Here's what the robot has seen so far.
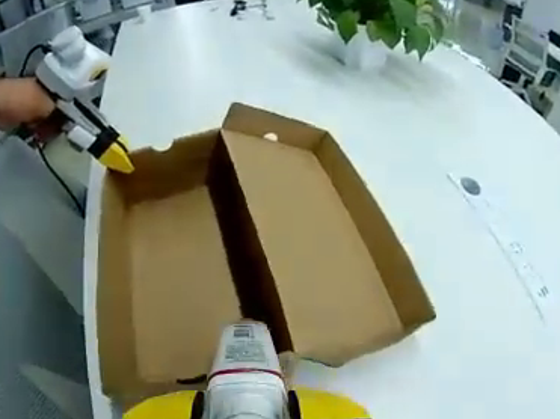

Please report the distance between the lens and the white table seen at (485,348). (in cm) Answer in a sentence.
From the viewpoint of this photo, the white table seen at (485,348) is 29.2 cm away.
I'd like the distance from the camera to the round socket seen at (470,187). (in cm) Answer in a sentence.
The image puts the round socket seen at (470,187) at a depth of 46.7 cm.
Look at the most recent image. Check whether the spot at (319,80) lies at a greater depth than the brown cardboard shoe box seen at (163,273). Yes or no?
yes
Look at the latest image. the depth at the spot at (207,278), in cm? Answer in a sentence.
The estimated depth of the spot at (207,278) from the camera is 34.8 cm.
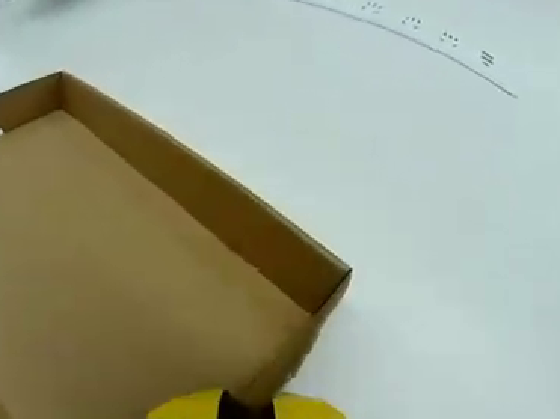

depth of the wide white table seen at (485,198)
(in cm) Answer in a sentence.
The distance between the lens and the wide white table seen at (485,198) is 19.1 cm.
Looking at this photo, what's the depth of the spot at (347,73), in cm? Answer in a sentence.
Relative to the camera, the spot at (347,73) sits at a depth of 24.0 cm.
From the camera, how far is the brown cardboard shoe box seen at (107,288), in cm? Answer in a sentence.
Relative to the camera, the brown cardboard shoe box seen at (107,288) sits at a depth of 13.1 cm.
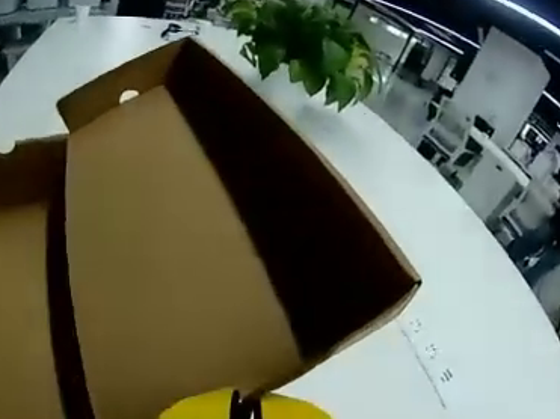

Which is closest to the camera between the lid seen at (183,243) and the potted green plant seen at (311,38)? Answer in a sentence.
Of the lid seen at (183,243) and the potted green plant seen at (311,38), the one in front from the camera's view is the lid.
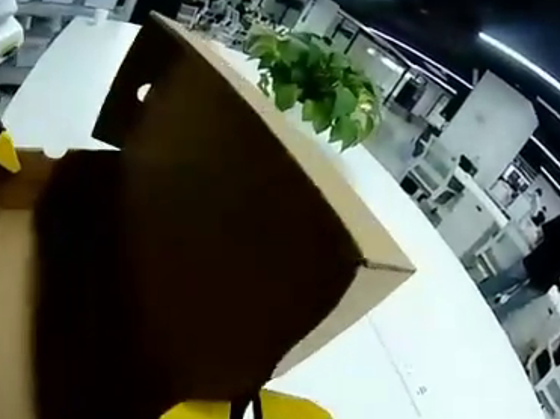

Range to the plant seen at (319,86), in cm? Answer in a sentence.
The estimated depth of the plant seen at (319,86) from the camera is 68.5 cm.
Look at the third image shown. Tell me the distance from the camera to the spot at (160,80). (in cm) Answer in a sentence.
In camera coordinates, the spot at (160,80) has a depth of 29.0 cm.
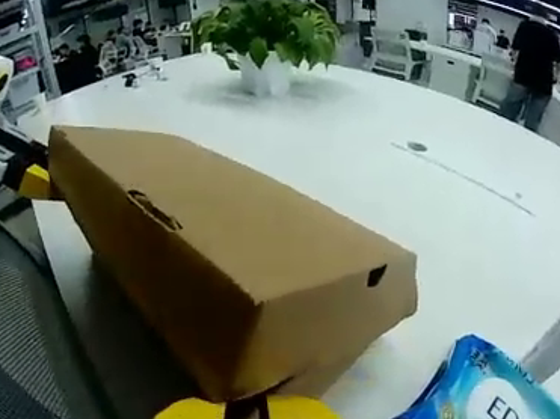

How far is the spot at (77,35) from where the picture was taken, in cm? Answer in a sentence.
The depth at the spot at (77,35) is 474.5 cm.
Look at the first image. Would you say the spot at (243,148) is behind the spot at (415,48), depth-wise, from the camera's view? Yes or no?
no
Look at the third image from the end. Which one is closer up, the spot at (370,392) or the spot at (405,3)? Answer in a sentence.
In the comparison between the spot at (370,392) and the spot at (405,3), the closer to the camera is the spot at (370,392).
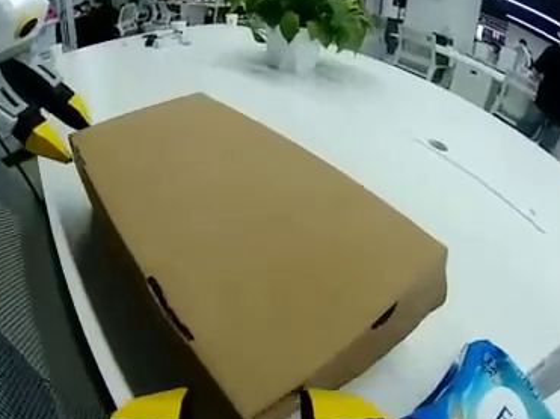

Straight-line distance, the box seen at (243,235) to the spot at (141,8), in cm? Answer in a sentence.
Between the box seen at (243,235) and the spot at (141,8), the distance is 665.0 cm.
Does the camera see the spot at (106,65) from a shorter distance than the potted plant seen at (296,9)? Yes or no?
no
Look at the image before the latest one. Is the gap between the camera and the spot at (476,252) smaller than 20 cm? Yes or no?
no
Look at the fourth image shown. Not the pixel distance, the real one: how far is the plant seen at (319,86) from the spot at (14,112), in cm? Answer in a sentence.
The Euclidean distance from the plant seen at (319,86) to the spot at (14,112) measures 63.5 cm.
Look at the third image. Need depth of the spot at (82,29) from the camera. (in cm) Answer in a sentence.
The range from the camera to the spot at (82,29) is 96.5 cm.
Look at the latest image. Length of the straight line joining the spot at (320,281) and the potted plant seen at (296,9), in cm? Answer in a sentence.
In the real scene, the spot at (320,281) and the potted plant seen at (296,9) are separated by 71.9 cm, point to point.
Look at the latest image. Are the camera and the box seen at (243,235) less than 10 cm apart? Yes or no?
no
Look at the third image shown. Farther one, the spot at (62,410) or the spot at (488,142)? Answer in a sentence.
Between the spot at (488,142) and the spot at (62,410), the one that lies farther from the camera is the spot at (488,142).
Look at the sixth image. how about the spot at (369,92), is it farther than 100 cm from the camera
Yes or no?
no
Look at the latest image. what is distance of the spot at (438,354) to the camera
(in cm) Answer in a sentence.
The spot at (438,354) appears at a camera distance of 21.7 cm.
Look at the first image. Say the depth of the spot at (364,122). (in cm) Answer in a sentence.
The image puts the spot at (364,122) at a depth of 57.1 cm.
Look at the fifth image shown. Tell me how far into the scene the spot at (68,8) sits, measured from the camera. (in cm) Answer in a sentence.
The image puts the spot at (68,8) at a depth of 437.9 cm.
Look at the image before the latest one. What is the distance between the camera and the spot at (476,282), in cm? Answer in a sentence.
The camera sees the spot at (476,282) at a depth of 29.1 cm.
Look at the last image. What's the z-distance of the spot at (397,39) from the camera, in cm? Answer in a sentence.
The depth at the spot at (397,39) is 303.1 cm.
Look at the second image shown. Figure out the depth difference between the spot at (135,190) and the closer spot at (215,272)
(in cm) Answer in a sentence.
From the viewpoint, the spot at (135,190) is farther than the spot at (215,272) by approximately 2.4 cm.
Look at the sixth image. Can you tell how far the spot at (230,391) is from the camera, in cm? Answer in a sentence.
The spot at (230,391) sits 10.5 cm from the camera.
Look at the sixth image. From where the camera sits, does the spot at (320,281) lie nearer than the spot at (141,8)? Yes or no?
yes
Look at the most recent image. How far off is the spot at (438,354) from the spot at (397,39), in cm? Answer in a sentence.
The spot at (397,39) and the spot at (438,354) sit about 367.8 cm from each other.
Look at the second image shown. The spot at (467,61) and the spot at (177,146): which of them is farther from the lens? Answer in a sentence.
Of the pair the spot at (467,61) and the spot at (177,146), the one farther out is the spot at (467,61).
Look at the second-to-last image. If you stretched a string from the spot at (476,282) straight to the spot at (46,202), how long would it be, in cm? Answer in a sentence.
Measured point to point, the spot at (476,282) and the spot at (46,202) are 63.5 cm apart.
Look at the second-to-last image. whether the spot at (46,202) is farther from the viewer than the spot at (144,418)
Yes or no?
yes
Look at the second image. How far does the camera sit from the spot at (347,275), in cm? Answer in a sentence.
The image puts the spot at (347,275) at a depth of 13.3 cm.
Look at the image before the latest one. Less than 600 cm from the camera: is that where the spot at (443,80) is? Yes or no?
yes
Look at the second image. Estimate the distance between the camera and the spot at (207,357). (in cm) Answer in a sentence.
The depth at the spot at (207,357) is 12.1 cm.
